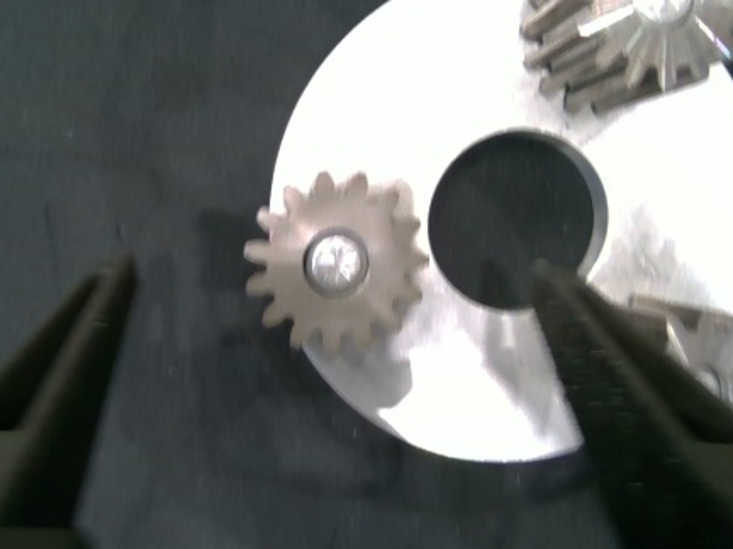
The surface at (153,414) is 0 mm above the work surface.
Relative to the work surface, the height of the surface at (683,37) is 37 mm.
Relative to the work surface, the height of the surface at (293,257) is 30 mm.
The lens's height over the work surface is 159 mm.
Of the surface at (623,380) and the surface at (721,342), the surface at (721,342) is lower.
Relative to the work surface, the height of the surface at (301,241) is 29 mm.
